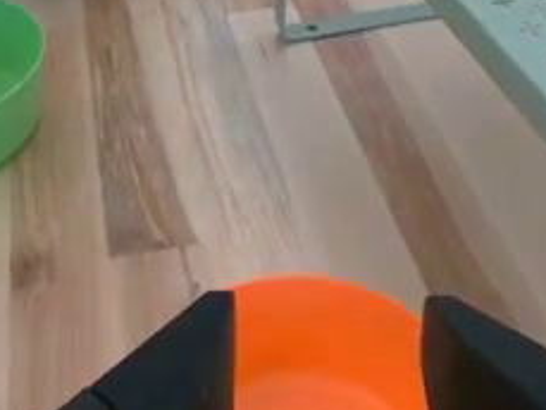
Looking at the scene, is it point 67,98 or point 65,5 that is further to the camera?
point 65,5

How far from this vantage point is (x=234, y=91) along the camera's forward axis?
432mm

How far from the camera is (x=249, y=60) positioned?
1.484 feet

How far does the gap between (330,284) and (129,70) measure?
0.227m

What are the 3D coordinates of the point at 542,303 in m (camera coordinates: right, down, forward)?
(0.114, 0.042, 0.328)

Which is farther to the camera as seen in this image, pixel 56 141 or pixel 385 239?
pixel 56 141

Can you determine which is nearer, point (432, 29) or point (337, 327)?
point (337, 327)

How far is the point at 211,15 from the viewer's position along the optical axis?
48.5 cm

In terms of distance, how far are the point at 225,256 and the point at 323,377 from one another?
80 mm

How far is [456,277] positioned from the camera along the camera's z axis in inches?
13.34

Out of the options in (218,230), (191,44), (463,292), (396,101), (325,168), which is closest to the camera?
(463,292)

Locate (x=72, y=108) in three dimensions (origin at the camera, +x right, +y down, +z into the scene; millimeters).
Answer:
(-110, -53, 423)

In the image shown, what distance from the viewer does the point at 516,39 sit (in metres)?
0.227

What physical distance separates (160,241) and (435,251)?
0.124 meters

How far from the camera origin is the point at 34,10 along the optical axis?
49.1cm

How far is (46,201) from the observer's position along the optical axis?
1.223 feet

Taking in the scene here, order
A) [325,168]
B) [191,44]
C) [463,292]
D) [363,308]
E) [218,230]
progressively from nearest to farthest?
1. [363,308]
2. [463,292]
3. [218,230]
4. [325,168]
5. [191,44]

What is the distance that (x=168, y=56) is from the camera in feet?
1.498

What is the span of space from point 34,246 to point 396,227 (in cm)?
16.7

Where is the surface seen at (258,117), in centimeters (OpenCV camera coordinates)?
(-0.8, -4.7, 41.5)

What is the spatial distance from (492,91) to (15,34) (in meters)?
0.264

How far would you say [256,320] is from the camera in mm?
280
